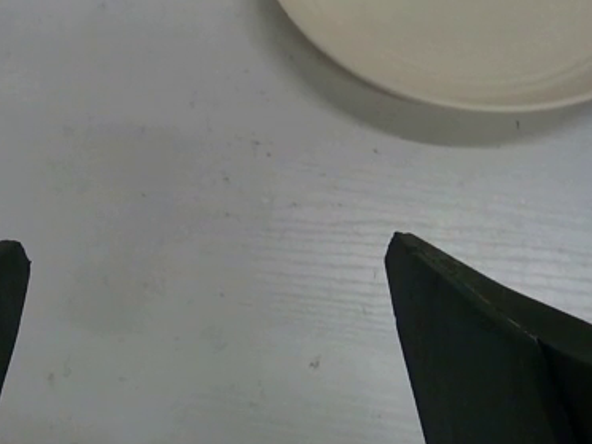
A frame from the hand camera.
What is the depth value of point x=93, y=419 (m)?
0.243 m.
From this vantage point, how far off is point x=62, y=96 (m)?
0.276 m.
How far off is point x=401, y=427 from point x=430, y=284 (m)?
0.136 m.
